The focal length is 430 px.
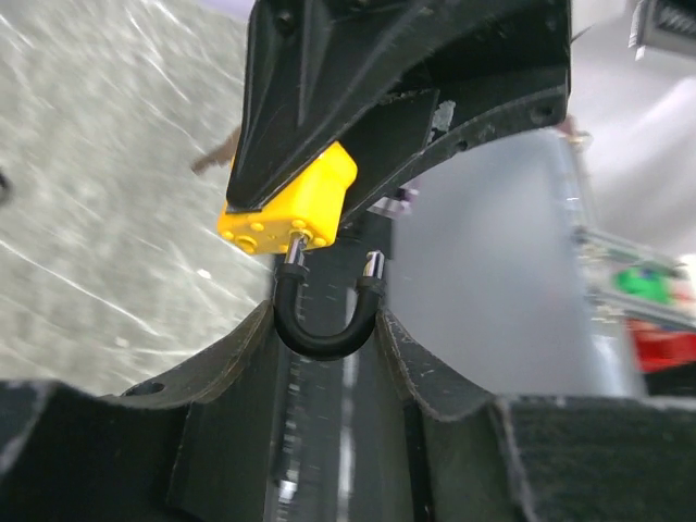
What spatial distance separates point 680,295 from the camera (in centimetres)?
82.9

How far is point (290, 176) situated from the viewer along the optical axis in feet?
0.469

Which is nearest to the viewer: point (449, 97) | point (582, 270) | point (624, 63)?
point (449, 97)

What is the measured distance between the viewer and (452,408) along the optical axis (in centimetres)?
6.7

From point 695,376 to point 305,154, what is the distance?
3.286ft

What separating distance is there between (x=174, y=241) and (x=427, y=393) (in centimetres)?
44.6

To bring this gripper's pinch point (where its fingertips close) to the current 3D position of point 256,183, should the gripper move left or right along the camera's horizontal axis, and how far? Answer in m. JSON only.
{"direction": "left", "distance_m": 0.025}

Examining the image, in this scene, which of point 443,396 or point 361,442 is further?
point 361,442

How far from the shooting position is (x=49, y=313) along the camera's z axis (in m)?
0.393

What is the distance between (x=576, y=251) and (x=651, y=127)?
1.546 ft

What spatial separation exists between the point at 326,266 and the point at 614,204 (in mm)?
1069

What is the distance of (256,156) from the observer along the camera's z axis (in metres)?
0.147

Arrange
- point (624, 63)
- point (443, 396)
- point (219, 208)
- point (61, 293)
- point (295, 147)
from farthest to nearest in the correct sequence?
point (624, 63) > point (219, 208) > point (61, 293) > point (295, 147) > point (443, 396)

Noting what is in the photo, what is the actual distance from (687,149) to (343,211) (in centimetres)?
122.8

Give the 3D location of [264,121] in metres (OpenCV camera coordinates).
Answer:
(-0.029, -0.050, 0.150)

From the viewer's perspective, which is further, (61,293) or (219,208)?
(219,208)

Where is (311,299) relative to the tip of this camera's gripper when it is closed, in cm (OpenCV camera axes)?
(-3.6, 2.5, 35.9)

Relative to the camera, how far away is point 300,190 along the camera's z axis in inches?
5.65

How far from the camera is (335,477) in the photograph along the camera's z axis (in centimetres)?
43.6

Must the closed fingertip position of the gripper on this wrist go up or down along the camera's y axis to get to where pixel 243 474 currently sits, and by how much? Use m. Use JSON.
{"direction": "down", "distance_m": 0.025}

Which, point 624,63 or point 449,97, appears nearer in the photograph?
point 449,97

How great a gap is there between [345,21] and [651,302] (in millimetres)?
840

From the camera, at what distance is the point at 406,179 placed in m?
0.175

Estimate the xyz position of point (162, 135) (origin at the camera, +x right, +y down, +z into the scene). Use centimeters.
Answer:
(-22.5, -15.7, 51.7)

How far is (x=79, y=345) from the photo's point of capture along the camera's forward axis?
394mm

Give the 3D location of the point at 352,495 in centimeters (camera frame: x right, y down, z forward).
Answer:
(0.6, 23.8, 43.5)

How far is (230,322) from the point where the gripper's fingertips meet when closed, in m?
0.336
